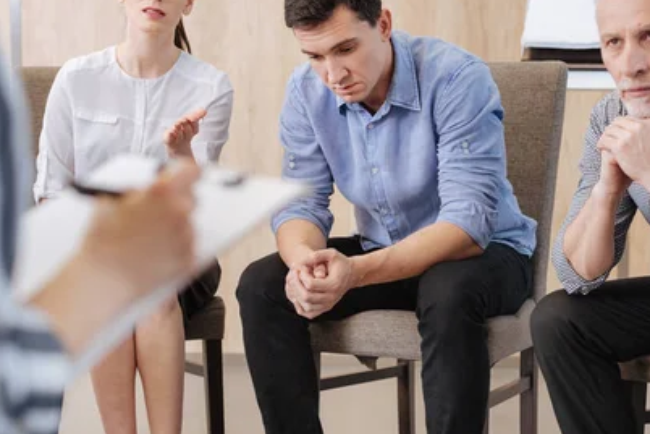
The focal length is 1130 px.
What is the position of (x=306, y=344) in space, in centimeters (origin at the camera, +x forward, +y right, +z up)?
(218, -4, -24)

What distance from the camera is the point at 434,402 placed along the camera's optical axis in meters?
2.03

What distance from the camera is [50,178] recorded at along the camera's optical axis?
248 centimetres

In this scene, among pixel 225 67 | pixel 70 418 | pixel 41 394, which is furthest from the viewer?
pixel 225 67

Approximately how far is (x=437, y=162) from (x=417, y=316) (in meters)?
0.36

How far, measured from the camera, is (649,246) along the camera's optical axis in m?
3.50

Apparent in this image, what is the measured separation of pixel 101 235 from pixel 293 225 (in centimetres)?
163

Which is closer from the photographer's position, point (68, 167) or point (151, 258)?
point (151, 258)

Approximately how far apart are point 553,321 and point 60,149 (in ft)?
3.81

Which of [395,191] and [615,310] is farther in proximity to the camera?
[395,191]

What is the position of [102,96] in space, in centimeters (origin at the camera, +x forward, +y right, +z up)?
(252, -50, 27)

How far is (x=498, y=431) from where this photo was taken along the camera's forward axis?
292cm

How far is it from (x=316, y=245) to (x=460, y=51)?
1.65 feet

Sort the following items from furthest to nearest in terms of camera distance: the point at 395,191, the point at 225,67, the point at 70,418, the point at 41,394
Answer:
the point at 225,67 > the point at 70,418 > the point at 395,191 > the point at 41,394

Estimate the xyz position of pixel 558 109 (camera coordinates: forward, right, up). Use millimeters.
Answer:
(2326, 481, 221)

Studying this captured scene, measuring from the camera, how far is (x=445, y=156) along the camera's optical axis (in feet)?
7.33

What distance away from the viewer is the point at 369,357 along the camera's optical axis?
223cm

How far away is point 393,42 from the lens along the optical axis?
2.37 m

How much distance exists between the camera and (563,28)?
10.4ft

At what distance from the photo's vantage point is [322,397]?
3.26 m

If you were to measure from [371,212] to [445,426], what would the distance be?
0.54 meters

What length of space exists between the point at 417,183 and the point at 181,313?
21.4 inches

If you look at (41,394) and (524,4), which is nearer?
(41,394)
